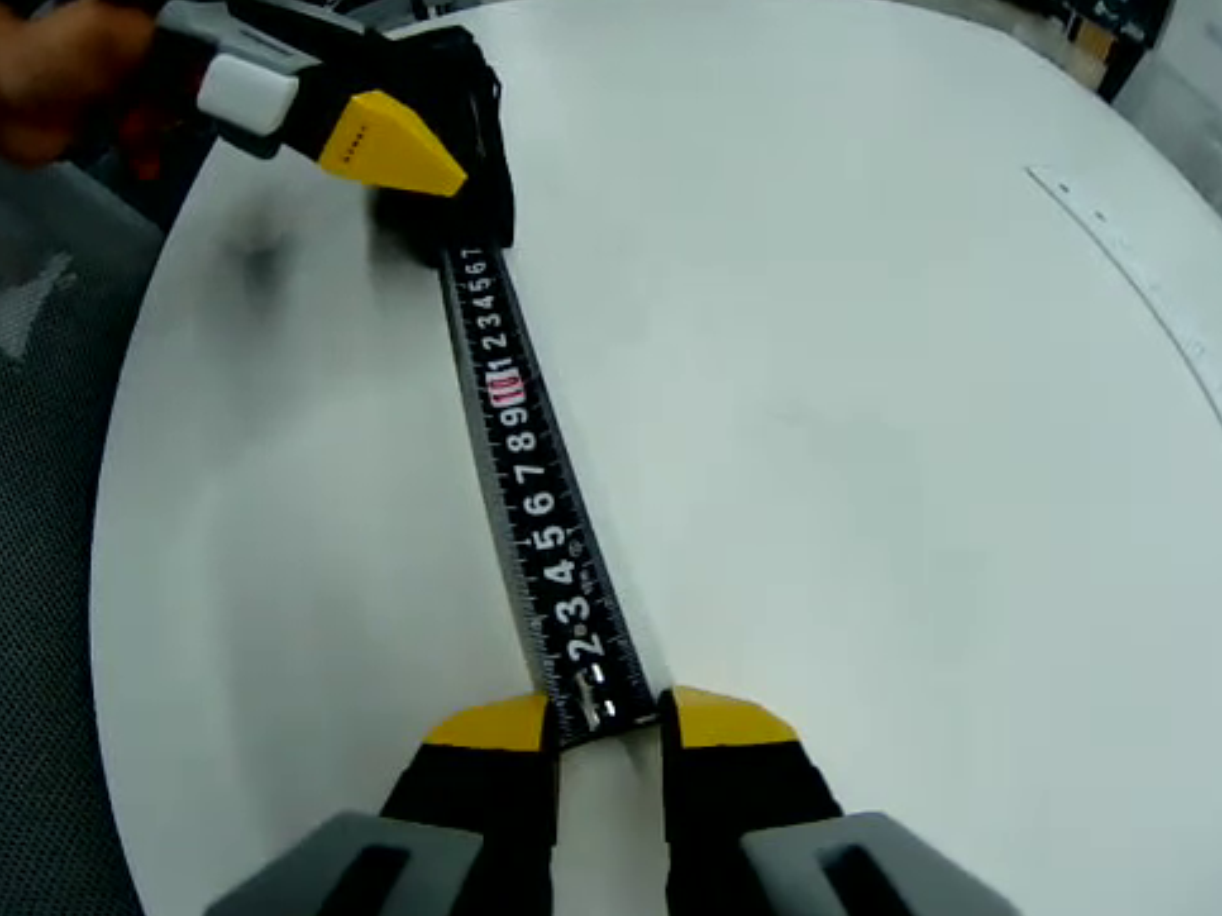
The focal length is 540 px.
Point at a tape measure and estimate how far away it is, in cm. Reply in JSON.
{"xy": [573, 631], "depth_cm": 12.1}
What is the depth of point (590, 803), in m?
0.113
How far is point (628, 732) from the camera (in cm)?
11.8
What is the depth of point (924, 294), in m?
0.194
